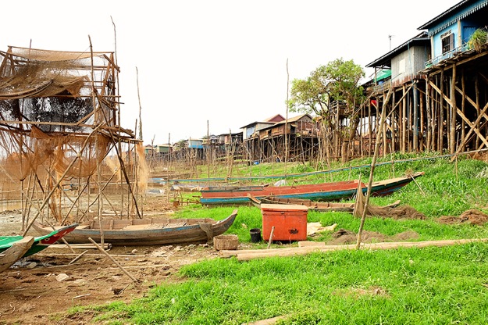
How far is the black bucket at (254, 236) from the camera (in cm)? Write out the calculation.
Opposite edges: (255, 228), (255, 243)
Actual size: about 38.6 cm
Size in pixels = 243 - 228 = 15 px
Focal length: about 310 px
Distance = focal length * actual size / size in pixels = 310 * 38.6 / 15 = 797.7 cm
